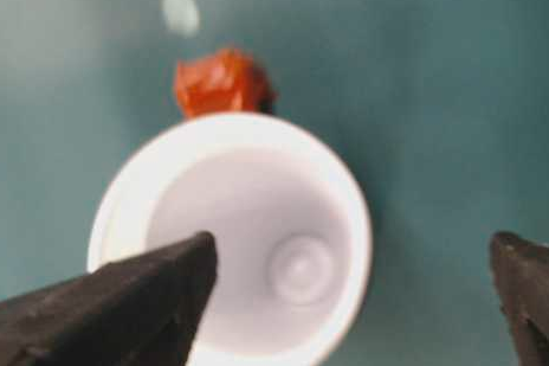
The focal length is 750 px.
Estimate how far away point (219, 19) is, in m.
0.281
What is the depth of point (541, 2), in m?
0.278
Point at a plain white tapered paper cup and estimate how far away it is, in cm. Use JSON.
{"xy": [243, 250], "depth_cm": 26.6}
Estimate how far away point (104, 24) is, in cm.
28.2
